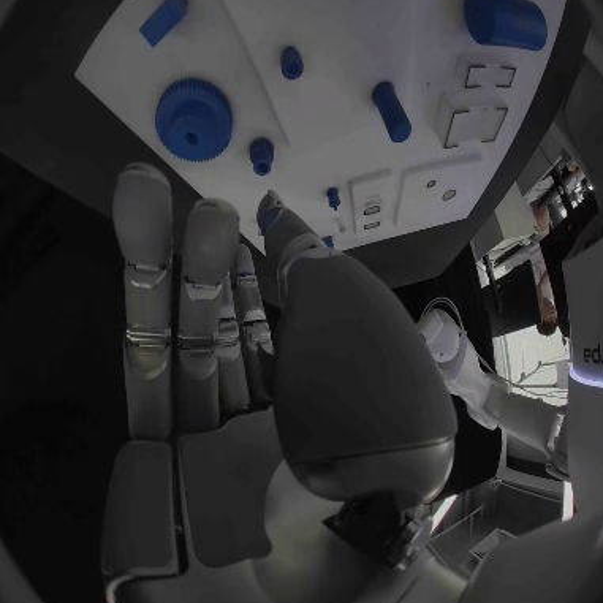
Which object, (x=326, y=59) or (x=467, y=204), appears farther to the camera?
(x=467, y=204)

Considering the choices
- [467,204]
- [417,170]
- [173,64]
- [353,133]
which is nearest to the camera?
[173,64]

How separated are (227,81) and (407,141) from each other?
174 millimetres

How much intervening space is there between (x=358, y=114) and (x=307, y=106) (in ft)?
0.135

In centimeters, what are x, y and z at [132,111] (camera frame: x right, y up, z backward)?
(-12.9, 11.6, -10.2)

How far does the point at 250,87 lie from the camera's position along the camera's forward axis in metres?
0.118

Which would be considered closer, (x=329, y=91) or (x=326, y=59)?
(x=326, y=59)

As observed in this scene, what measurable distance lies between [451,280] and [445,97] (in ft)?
5.360

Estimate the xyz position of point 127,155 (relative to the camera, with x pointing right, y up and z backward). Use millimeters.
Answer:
(-161, 107, -136)

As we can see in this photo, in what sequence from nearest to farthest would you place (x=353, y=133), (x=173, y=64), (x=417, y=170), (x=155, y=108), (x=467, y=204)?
(x=173, y=64), (x=155, y=108), (x=353, y=133), (x=417, y=170), (x=467, y=204)

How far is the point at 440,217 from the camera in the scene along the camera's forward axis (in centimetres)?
31.1

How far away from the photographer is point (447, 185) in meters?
0.231

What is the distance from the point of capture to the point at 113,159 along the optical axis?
132 mm

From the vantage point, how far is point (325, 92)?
11.9cm

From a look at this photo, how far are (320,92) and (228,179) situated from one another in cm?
11.8

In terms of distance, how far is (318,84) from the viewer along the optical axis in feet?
0.373

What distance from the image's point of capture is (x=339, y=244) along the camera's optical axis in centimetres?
36.8

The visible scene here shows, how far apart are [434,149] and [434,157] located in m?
0.011

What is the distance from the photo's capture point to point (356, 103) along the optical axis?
0.128 metres

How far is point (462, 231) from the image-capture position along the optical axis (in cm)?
38.5

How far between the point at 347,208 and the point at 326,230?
0.173 feet

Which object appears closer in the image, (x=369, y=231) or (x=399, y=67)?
(x=399, y=67)

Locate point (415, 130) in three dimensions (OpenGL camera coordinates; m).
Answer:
(0.115, 0.132, -0.165)
